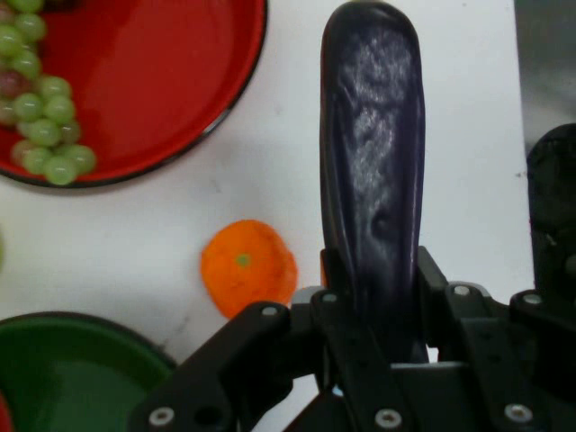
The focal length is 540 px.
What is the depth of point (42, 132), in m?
0.343
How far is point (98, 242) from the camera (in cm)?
36.2
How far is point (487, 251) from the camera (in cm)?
34.8
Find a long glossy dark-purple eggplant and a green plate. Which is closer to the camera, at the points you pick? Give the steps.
Long glossy dark-purple eggplant: pixel (371, 94), depth ≈ 17.6 cm
Green plate: pixel (76, 373), depth ≈ 33.4 cm
Depths: 17.6 < 33.4
Answer: long glossy dark-purple eggplant
